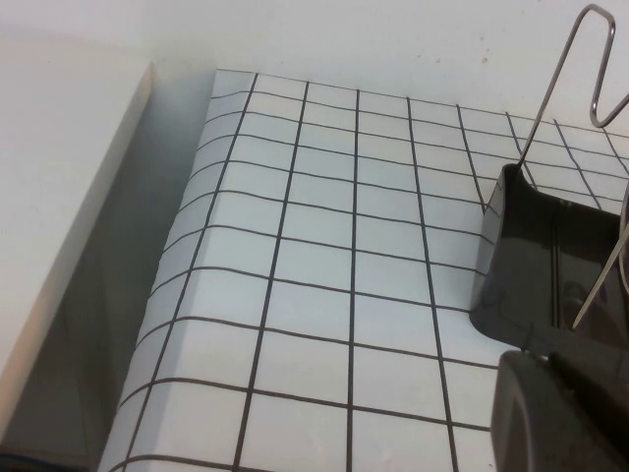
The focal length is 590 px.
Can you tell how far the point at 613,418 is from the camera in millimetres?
86 mm
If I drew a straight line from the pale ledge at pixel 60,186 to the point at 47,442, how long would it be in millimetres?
731 mm
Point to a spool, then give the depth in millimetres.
spool not found
